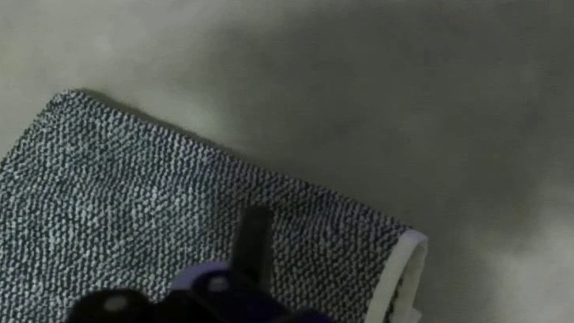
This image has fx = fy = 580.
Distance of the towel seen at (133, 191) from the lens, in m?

It's roughly 0.285m from the lens.

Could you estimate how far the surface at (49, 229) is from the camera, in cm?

28.0cm or so.

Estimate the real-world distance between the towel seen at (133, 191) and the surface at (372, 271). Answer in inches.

approx 4.8in

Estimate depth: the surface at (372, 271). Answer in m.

0.250m, roughly.

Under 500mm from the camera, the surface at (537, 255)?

yes

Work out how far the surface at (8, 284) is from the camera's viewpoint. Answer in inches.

Estimated at 10.7in.

